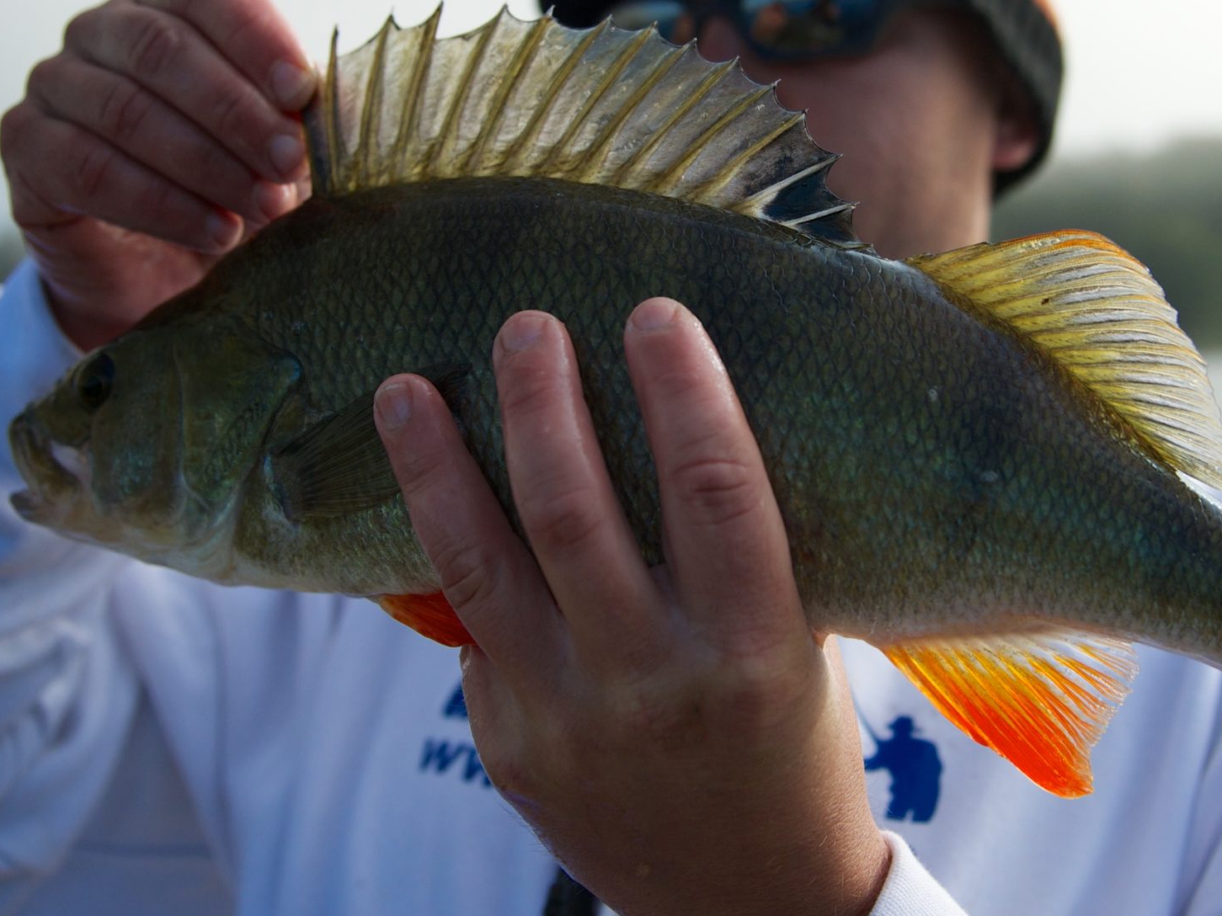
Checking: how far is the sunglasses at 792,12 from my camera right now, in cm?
60.4 centimeters.
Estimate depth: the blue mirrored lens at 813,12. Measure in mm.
Close to 604 millimeters.
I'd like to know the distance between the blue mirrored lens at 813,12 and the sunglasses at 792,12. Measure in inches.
They're about 0.4 inches apart.
